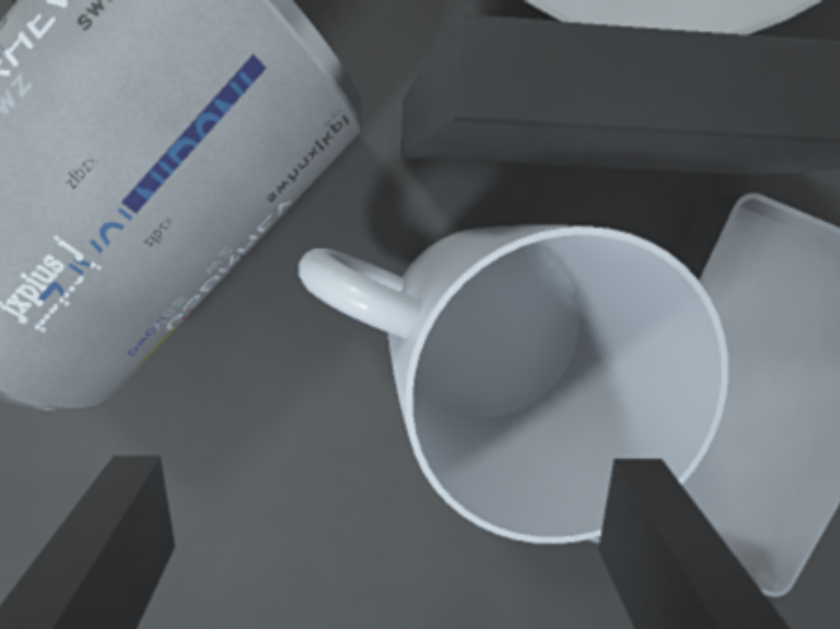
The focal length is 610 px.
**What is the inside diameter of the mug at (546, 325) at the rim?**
about 0.07 m

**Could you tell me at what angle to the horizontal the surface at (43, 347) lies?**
about 33°

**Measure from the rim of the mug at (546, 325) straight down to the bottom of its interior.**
about 0.07 m

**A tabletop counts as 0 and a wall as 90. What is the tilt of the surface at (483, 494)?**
about 89°

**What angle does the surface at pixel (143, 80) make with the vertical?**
about 88°

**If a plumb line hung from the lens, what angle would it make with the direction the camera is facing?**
about 13°

